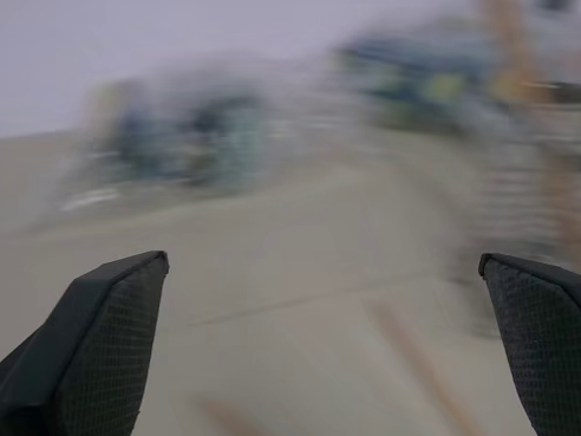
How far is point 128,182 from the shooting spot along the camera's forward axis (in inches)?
18.17

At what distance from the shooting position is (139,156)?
0.475 metres

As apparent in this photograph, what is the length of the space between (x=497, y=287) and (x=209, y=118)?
42.6cm

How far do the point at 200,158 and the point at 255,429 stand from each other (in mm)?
284

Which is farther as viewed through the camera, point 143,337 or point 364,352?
point 364,352

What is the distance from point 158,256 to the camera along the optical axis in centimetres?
9.7

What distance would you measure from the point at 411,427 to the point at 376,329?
0.247 ft

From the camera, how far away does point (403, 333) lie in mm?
313

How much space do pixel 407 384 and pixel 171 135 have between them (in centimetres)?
33.5

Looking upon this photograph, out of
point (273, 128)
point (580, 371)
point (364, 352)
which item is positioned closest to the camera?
point (580, 371)

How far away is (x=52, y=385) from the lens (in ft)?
0.184

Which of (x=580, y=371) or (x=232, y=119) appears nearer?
(x=580, y=371)

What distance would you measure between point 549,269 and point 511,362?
0.020 meters

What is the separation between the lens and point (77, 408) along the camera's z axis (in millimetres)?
59

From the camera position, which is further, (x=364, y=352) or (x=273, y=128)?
(x=273, y=128)

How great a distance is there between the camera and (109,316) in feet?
0.231

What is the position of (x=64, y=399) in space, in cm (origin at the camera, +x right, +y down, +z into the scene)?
(-2.8, 2.3, 5.7)

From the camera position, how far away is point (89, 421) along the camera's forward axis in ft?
0.205

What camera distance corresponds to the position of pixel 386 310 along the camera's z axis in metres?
0.332

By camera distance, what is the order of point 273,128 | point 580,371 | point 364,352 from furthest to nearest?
1. point 273,128
2. point 364,352
3. point 580,371

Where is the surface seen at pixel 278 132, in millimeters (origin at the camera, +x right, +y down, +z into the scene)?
(-13, -84, 465)

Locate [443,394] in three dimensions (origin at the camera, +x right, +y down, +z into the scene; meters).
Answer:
(0.090, 0.104, 0.271)
